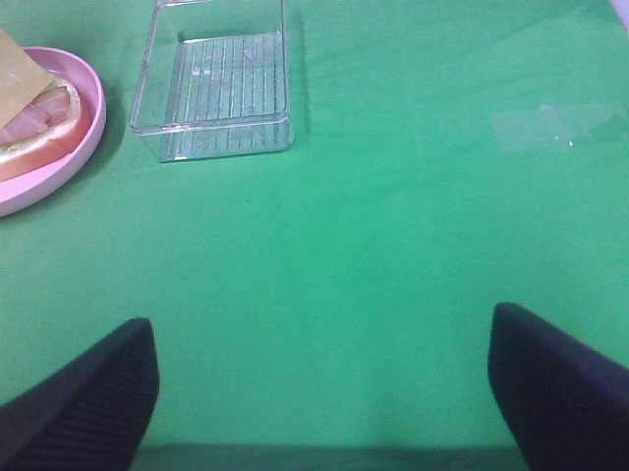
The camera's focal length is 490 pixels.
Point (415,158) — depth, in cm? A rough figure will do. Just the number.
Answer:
42
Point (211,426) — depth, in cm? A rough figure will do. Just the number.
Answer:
32
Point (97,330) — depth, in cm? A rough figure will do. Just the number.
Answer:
36
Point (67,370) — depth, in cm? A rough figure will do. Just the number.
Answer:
9
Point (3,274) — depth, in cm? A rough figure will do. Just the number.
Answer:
39
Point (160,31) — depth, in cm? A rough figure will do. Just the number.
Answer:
51
